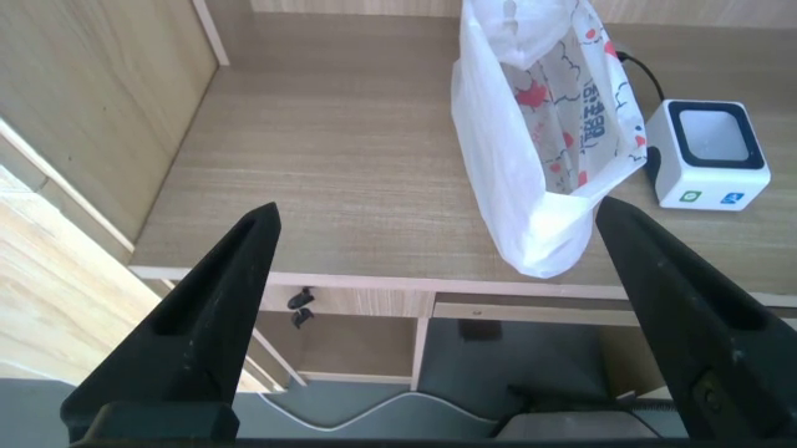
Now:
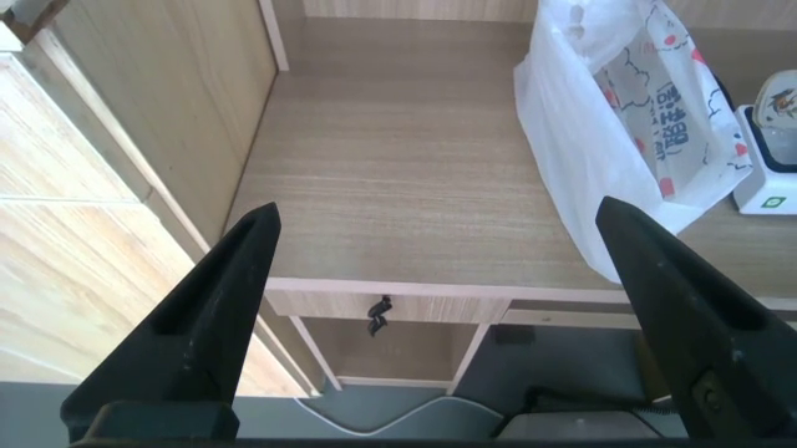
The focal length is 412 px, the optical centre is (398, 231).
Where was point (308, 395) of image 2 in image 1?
[269, 390]
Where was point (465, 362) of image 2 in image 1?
[417, 357]
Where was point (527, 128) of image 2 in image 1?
[456, 122]
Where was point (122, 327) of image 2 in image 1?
[59, 320]
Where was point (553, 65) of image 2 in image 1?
[472, 58]
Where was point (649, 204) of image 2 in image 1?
[536, 195]
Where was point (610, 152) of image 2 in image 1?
[511, 144]
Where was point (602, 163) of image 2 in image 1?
[505, 155]
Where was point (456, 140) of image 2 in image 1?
[387, 134]
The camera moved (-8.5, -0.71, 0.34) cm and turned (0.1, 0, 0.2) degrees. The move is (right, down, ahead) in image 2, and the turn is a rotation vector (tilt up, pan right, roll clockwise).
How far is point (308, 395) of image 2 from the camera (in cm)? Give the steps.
Same point in image 1: (269, 390)
Lens distortion: small
Without the rotation = (269, 390) rotated by (-0.1, 0, -0.2) degrees = (269, 391)
Disparity in x = 269 - 308 = -39 px
Pixels from centre = 269 - 398 = -129 px
Depth = (focal length * move right - pixels from centre * move ahead) / disparity = (412 * (-8.5) - (-129) * 0.34) / (-39) = (-3502 - (-43.86)) / (-39) = -3458.14 / (-39) = 88.7 cm
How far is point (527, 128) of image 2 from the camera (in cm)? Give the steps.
Same point in image 1: (456, 122)
Lens distortion: small
Without the rotation = (456, 122) rotated by (-0.1, 0, -0.2) degrees = (456, 123)
Disparity in x = 456 - 527 = -71 px
Pixels from centre = 456 - 398 = 58 px
Depth = (focal length * move right - pixels from centre * move ahead) / disparity = (412 * (-8.5) - 58 * 0.34) / (-71) = (-3502 - 19.72) / (-71) = -3521.72 / (-71) = 49.6 cm
